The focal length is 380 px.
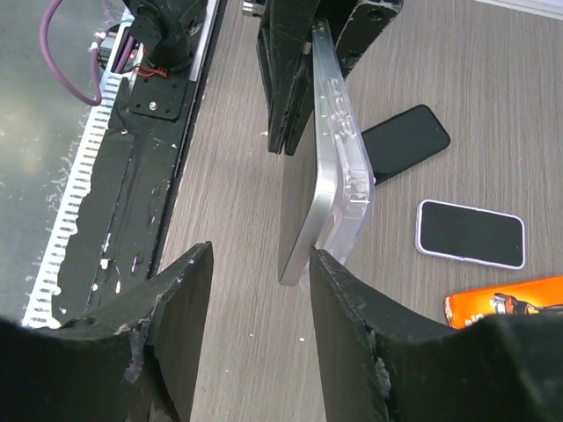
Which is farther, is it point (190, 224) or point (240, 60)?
point (240, 60)

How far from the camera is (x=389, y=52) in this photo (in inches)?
23.52

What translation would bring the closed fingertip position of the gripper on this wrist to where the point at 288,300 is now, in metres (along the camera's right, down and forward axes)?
(0.017, 0.095, 0.329)

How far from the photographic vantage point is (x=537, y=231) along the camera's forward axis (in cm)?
54.9

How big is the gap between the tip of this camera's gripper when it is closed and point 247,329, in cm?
34.0

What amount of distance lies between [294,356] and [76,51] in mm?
512

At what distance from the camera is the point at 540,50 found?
0.637 meters

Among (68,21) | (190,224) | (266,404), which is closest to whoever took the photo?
(266,404)

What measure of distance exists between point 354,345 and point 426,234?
0.478 meters

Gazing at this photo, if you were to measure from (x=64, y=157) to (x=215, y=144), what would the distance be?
0.650 feet

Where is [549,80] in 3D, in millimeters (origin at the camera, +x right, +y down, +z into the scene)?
(430, -210, 623)

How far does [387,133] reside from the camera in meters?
0.547

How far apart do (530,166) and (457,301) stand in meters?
0.251

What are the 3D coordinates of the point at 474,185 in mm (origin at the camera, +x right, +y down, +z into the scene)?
(277, -37, 555)

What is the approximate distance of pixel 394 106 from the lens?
1.878 feet

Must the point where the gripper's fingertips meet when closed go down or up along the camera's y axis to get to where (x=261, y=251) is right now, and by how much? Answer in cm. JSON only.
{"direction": "down", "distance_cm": 3.4}

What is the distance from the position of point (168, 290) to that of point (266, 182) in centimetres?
42.4

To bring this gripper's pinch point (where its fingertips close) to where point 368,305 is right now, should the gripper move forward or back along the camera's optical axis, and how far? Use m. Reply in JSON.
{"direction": "back", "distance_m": 0.060}

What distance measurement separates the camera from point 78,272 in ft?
1.476

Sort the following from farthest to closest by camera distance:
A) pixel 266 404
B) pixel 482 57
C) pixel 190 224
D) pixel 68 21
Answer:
pixel 482 57 > pixel 68 21 > pixel 190 224 > pixel 266 404

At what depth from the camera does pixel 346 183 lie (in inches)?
5.68

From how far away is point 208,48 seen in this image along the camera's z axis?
0.556 m

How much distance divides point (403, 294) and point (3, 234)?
1.666 ft

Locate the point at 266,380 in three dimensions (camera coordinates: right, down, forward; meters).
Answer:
(-0.018, 0.202, 0.451)

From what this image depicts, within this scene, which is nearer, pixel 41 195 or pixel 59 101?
pixel 41 195

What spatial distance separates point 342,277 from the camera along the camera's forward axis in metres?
0.110
